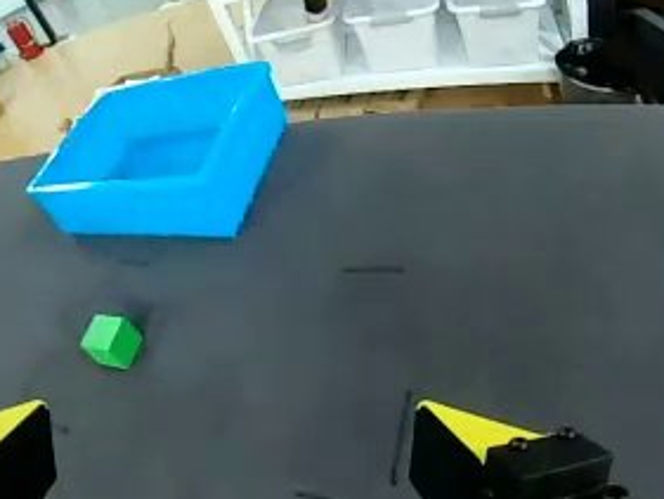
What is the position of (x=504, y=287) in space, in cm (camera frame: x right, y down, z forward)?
(11.3, 2.5, 31.3)

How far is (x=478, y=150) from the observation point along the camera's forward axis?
40.1 cm

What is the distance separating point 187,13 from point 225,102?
2910 millimetres

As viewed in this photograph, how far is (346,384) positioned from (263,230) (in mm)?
159

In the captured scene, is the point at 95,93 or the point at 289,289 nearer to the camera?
the point at 289,289

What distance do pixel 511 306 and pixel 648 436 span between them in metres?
0.12

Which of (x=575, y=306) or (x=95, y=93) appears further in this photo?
(x=95, y=93)

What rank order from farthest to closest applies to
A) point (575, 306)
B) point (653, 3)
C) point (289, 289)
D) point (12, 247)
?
point (653, 3) → point (12, 247) → point (289, 289) → point (575, 306)

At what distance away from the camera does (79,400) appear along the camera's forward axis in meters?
0.34

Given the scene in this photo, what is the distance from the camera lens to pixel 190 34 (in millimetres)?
2633

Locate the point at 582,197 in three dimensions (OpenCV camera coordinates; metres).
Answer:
(0.188, -0.037, 0.339)

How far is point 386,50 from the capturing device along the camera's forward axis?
57.83 inches

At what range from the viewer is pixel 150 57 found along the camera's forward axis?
2570 mm

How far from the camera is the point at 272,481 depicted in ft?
0.88

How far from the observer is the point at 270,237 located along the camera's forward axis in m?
0.40

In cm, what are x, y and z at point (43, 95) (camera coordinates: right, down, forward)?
(-185.1, -101.2, 276.0)

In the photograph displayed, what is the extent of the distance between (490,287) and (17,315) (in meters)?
0.42

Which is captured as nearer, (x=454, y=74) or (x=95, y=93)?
(x=454, y=74)

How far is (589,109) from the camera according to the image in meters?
0.40

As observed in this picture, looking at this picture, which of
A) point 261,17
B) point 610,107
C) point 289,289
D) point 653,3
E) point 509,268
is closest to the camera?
point 509,268

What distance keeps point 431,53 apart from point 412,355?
1.35m

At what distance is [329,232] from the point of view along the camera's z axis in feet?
1.26

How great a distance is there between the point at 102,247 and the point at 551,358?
402mm
